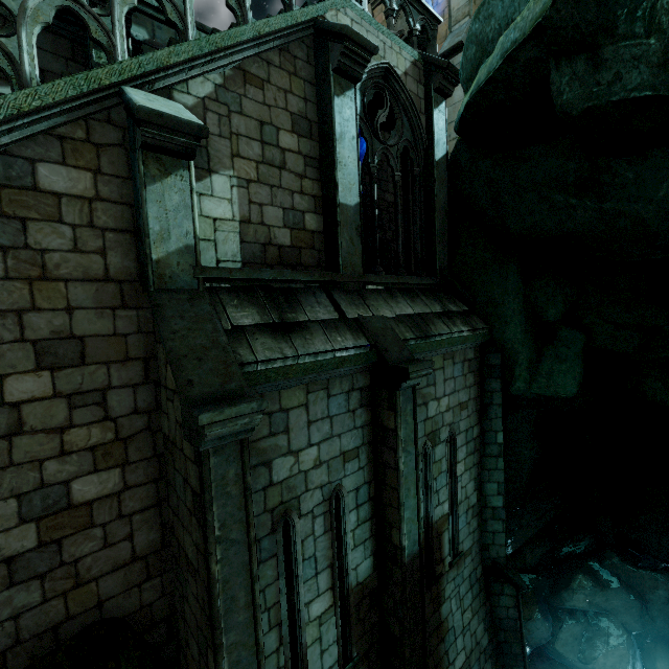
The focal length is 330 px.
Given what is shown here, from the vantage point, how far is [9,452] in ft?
11.8

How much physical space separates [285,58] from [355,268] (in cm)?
376

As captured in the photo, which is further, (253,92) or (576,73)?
(253,92)

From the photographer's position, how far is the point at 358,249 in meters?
6.36

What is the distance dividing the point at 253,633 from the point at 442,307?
6501 millimetres

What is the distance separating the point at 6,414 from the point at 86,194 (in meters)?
2.61

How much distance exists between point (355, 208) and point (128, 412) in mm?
4980

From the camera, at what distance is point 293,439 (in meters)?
4.77

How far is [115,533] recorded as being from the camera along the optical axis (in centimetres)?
424

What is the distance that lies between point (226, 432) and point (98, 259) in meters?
2.72

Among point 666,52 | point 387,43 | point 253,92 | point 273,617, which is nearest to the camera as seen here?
point 666,52

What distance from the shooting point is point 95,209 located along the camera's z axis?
159 inches

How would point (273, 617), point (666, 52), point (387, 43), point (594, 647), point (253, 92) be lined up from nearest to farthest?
1. point (666, 52)
2. point (273, 617)
3. point (253, 92)
4. point (387, 43)
5. point (594, 647)

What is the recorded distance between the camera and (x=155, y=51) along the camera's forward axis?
4262 millimetres

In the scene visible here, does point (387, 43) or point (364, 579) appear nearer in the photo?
point (364, 579)

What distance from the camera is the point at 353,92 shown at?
20.4 feet

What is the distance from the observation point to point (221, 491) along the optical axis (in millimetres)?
3527

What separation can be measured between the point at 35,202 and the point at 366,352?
455 centimetres

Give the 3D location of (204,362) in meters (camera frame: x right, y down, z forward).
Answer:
(-1.46, 0.31, 3.75)

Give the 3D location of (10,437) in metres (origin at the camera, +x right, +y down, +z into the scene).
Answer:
(-3.49, 1.11, 3.60)

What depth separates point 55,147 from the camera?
3.80m

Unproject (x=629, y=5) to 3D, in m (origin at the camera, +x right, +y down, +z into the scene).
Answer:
(3.15, -3.51, 3.57)

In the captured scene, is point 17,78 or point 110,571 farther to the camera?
point 110,571
